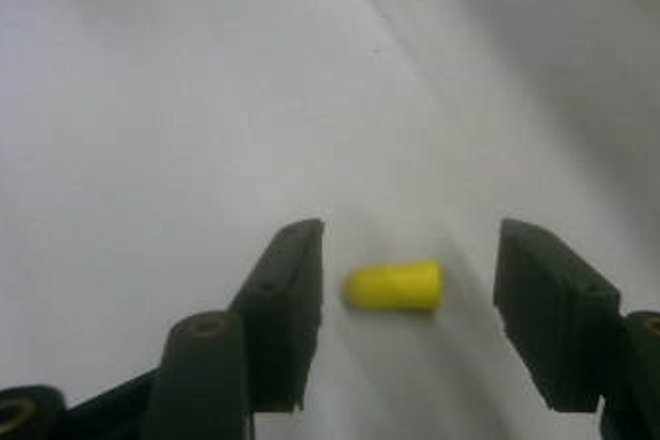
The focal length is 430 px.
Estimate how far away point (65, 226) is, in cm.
12.5
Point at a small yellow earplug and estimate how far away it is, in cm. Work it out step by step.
Location: (393, 285)
Edges: (344, 286), (440, 286)
Size in pixels = 440 - 344 = 96 px
Physical size ≈ 2.5 cm
Distance from the camera = focal length · physical size / size in pixels = 430 · 2.5 / 96 = 11.2 cm
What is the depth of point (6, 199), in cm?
12.7
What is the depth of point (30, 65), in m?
0.14
